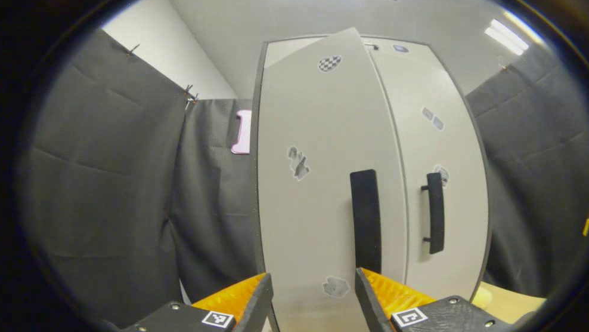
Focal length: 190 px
What distance separates the spot at 254,180 from the camera? No need to be exact. Reply in plain English.
Answer: I'd estimate 38 cm.
Guess how far the spot at 222,194 is from the lens. No need to be exact. Reply in plain English.
Answer: That's 88 cm.
What distance is the spot at 180,219 from the camera at? No need to be exact. Reply in plain English.
Answer: The spot at 180,219 sits about 81 cm away.
If you measured from the camera, would the spot at 157,111 or the spot at 223,91 be closer? Reply in plain English.
Answer: The spot at 157,111, it seems.
Looking at this photo, would you say the spot at 242,194 is nearer to the camera than the spot at 222,74?
Answer: Yes.
Using depth, how far is the spot at 242,194 from the spot at 222,74? No need to be exact. Reply in plain English.
Answer: Just about 234 cm.
